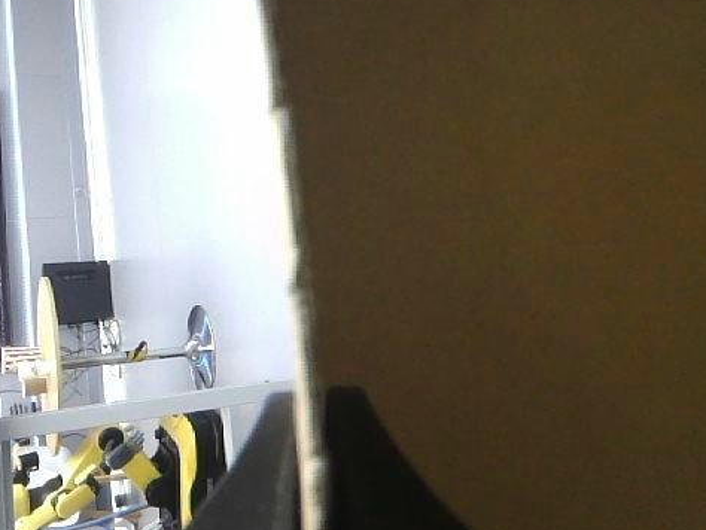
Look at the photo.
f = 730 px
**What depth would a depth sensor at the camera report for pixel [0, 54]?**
~14.2 feet.

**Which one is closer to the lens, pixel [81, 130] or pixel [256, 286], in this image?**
Pixel [256, 286].

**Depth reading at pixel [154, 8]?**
~12.8 feet.

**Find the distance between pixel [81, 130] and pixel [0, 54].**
~2.1 feet.

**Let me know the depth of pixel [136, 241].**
~14.5 feet.

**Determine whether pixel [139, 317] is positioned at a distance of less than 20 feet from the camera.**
Yes.

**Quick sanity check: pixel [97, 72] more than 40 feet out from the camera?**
No.

